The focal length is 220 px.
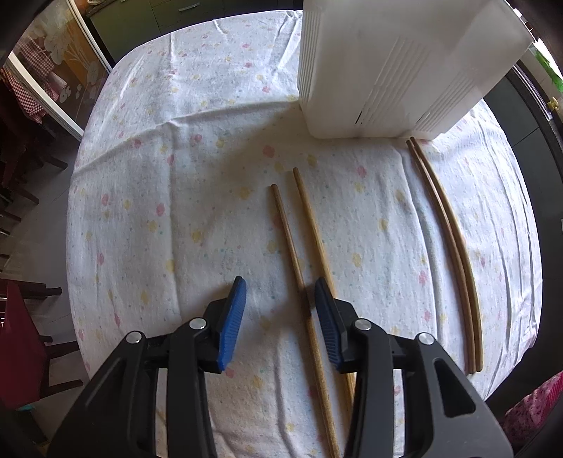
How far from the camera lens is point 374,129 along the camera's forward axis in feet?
0.453

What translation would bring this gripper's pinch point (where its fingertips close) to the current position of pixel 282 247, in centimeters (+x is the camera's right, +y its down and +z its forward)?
(0.2, -2.5, 0.3)

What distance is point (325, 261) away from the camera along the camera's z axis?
5.13 inches

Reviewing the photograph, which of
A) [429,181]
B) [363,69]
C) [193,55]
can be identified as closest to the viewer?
[363,69]

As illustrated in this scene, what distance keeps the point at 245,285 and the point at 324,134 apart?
11.7 centimetres

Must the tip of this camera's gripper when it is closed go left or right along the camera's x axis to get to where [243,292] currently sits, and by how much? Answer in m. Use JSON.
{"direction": "left", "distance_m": 0.020}

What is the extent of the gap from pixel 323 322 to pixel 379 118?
13.4 centimetres

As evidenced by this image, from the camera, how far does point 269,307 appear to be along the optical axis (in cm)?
12.6

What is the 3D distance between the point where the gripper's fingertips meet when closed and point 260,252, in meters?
0.025

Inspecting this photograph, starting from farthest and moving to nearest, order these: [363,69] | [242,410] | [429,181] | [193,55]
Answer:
[193,55] → [429,181] → [242,410] → [363,69]

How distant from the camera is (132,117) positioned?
0.513 ft

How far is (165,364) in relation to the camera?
2.54 inches

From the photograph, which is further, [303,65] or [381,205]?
[381,205]

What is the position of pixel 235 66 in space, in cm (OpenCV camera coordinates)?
(-4.5, -16.7, 17.0)

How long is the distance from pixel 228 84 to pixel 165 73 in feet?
0.300

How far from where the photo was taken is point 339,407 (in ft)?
0.361

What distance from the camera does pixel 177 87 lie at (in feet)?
0.535

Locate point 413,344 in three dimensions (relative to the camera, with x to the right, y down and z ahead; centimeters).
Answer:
(5.3, 4.5, 6.5)

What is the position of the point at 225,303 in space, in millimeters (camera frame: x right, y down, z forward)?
(-25, 34, 95)

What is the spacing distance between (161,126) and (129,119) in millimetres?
51

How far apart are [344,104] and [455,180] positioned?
0.134 meters

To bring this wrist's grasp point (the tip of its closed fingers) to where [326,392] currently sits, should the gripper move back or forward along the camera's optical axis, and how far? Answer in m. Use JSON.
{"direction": "back", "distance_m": 0.019}

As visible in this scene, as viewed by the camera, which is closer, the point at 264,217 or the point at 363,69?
the point at 363,69

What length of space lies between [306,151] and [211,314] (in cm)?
12.1

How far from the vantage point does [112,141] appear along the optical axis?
0.150 metres

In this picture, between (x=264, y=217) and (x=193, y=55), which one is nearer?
(x=264, y=217)

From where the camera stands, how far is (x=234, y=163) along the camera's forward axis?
0.473 ft
